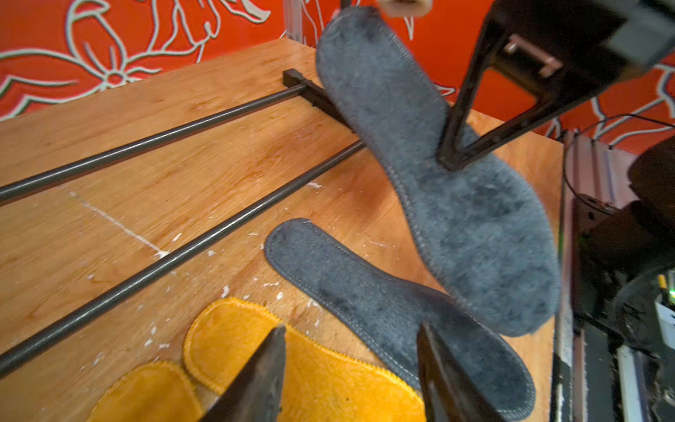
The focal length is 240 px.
how far sideways is the grey insole at (x=383, y=305) from the tool tip
I need it in millimetres. No need to be exact. Number only. Count right as positive.
=> 38
Along the direction of approach, how far does the grey insole at (x=383, y=305) lie ahead of the tips, in millimetres? No need to be exact. Number only.
=> 93
